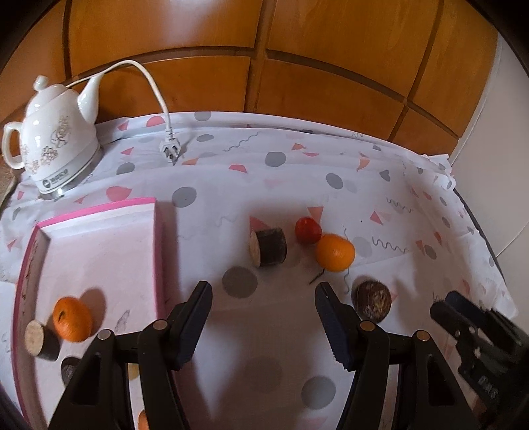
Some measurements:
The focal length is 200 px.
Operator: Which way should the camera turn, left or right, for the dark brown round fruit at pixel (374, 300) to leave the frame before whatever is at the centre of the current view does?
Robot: Left
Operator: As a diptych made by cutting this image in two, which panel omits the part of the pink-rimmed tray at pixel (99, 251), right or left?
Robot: Right
